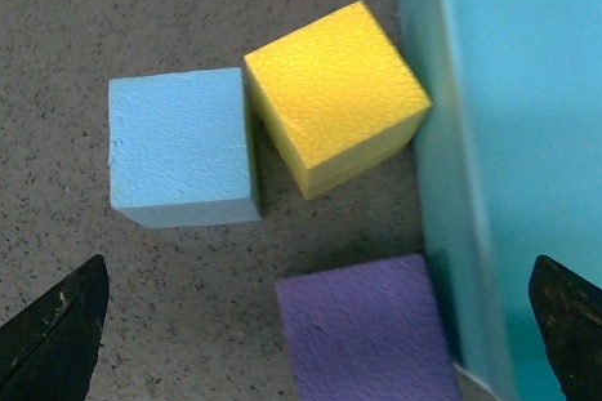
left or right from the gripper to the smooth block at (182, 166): left
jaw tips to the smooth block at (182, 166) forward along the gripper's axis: 10.4 centimetres
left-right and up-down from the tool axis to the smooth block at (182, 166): 4.3 centimetres left and 4.0 centimetres down
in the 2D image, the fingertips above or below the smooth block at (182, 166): below
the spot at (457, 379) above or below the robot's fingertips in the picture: below
